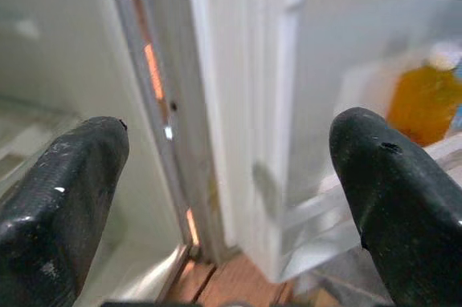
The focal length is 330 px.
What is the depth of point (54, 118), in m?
0.330
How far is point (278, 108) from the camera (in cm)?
19.9
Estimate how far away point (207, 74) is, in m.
0.253
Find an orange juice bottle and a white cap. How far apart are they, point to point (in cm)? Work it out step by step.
Orange juice bottle: pixel (427, 98), depth: about 35.1 cm
White cap: pixel (444, 56), depth: about 33.4 cm
Difference in the image plane: about 4.3 cm
Depth difference = 35.1 - 33.4 = 1.7 cm
Distance = sqrt(difference in the image plane^2 + depth difference^2) = sqrt(4.3^2 + 1.7^2) = 4.6 cm
